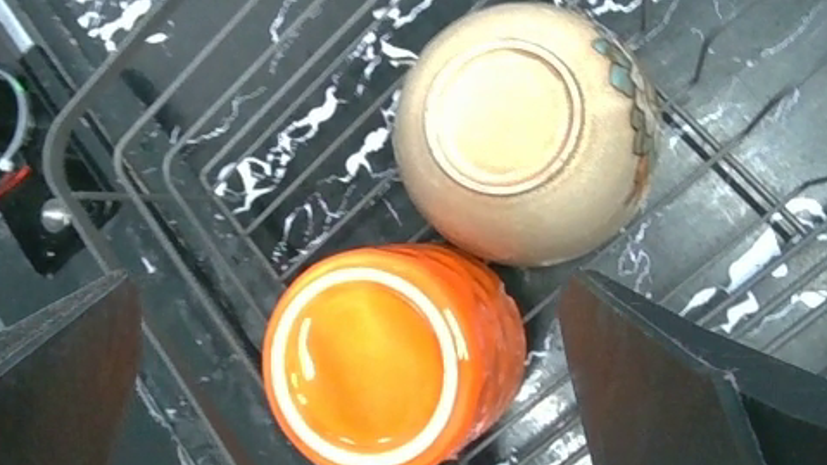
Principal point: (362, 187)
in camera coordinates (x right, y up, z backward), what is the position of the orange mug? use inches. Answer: (0.4, -2.1, -10.3)
